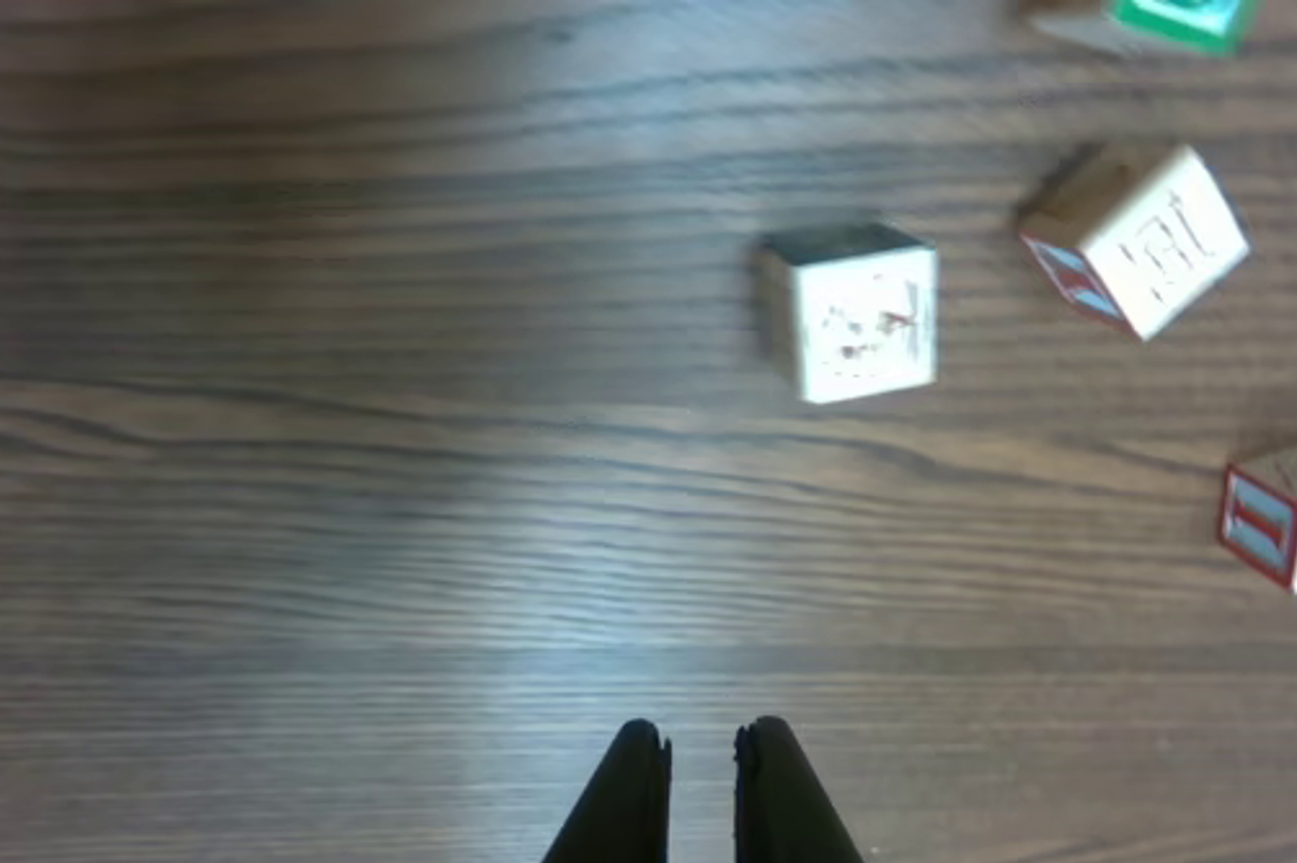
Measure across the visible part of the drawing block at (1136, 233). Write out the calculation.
Physical size ≈ 4.1 cm
Edges: (1080, 166), (1192, 300)
Apparent size = sqrt((1192 - 1080)^2 + (300 - 166)^2) = 175 px
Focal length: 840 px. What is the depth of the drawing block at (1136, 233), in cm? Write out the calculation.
Depth = focal length * physical size / apparent size = 840 * 4.1 / 175 = 19.7 cm
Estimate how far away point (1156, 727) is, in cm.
29.8
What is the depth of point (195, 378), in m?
0.186
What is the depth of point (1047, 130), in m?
0.198
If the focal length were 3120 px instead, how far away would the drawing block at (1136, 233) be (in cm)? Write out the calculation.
Depth = focal length * physical size / apparent size = 3120 * 4.1 / 175 = 73.1 cm
